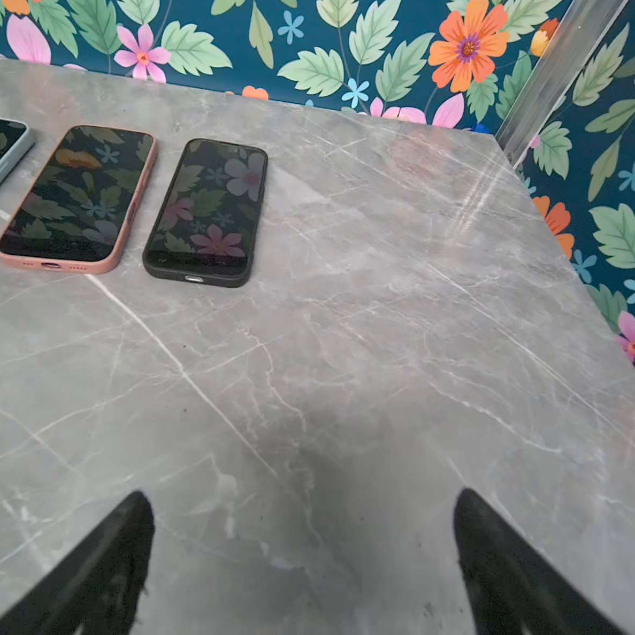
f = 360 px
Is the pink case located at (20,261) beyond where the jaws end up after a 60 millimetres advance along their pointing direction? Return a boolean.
True
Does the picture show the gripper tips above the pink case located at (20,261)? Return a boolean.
False
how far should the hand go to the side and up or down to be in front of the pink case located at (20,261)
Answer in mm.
171 millimetres left and 9 millimetres up
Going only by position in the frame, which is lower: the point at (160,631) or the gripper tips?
The point at (160,631)
